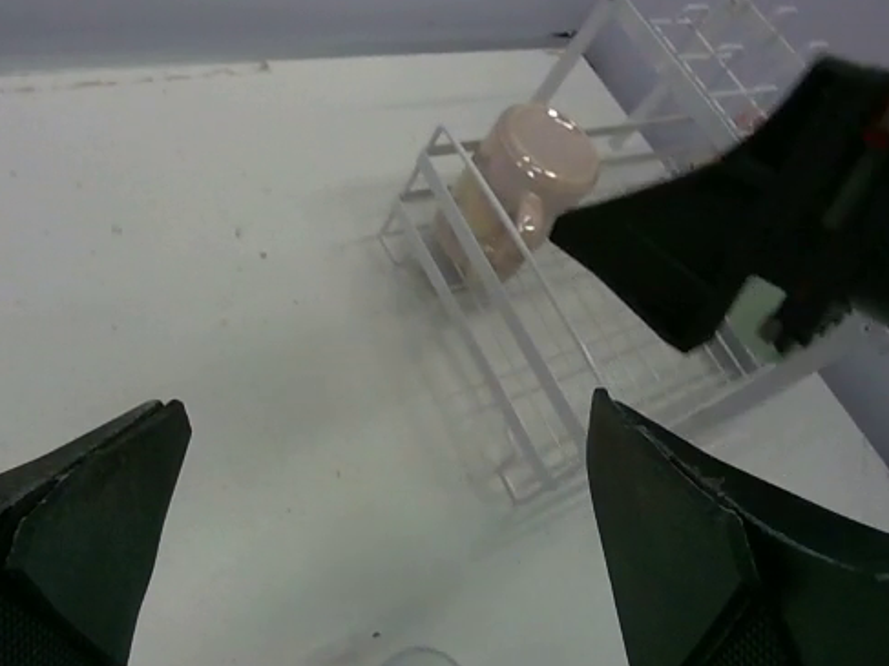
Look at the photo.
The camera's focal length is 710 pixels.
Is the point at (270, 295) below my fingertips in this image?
no

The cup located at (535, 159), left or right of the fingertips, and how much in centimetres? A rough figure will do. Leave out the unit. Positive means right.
+9

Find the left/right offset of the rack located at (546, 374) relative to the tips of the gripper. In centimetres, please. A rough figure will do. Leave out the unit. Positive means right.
+10

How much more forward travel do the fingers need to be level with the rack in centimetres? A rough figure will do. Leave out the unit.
22

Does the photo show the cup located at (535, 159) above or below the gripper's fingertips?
above

